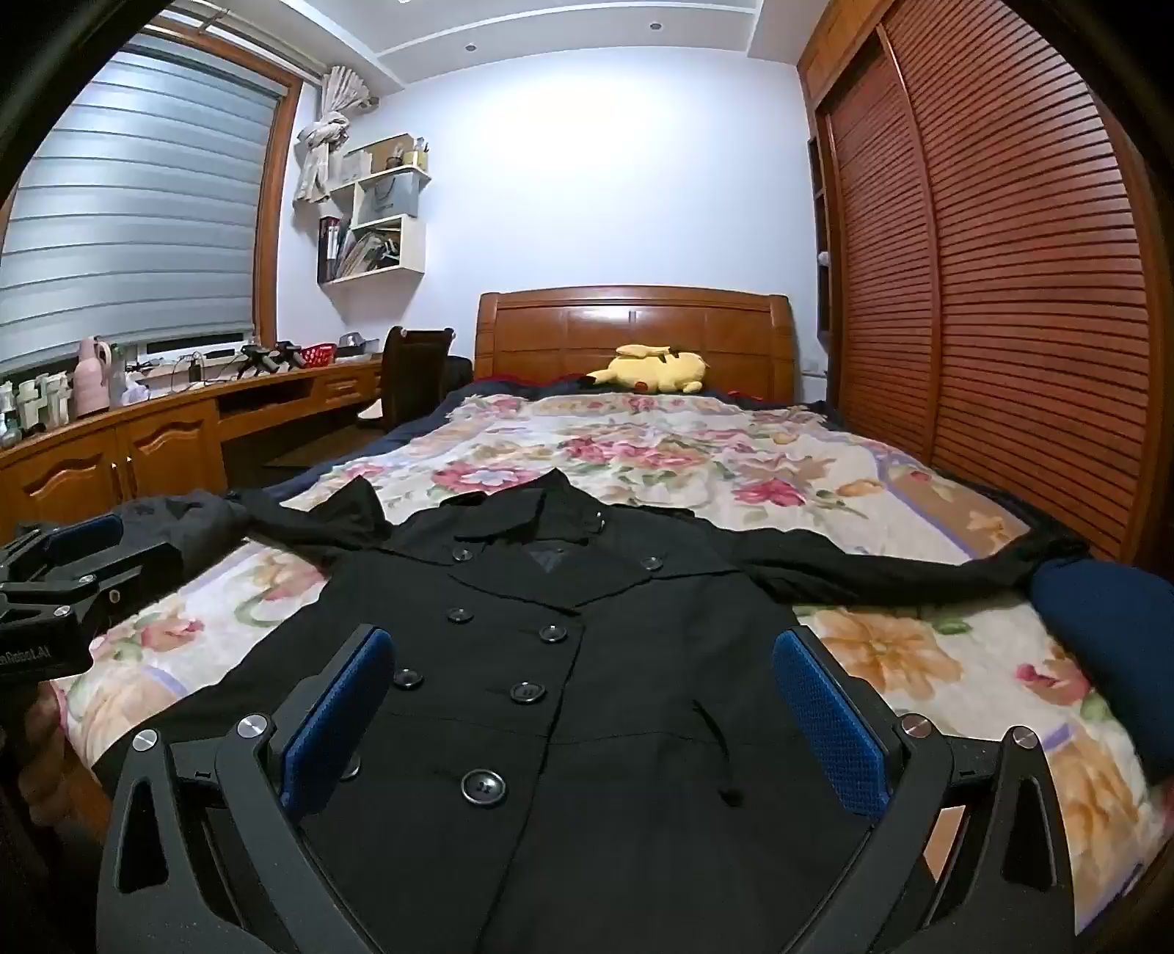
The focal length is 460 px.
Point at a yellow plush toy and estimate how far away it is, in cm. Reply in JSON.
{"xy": [650, 369], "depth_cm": 167.3}
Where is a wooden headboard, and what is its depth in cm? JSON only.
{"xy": [552, 332], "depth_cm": 187.6}
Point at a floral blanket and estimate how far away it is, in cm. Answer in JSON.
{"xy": [739, 488], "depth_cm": 74.0}
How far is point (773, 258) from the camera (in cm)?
170.4
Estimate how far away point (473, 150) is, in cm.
171.0
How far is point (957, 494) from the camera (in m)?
0.533
